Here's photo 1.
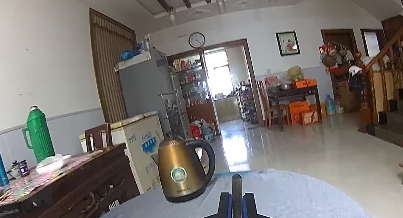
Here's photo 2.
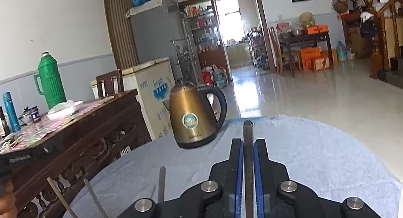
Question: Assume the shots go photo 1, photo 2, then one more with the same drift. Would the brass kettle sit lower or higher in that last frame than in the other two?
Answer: higher

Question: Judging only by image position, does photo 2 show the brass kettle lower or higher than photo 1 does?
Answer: higher

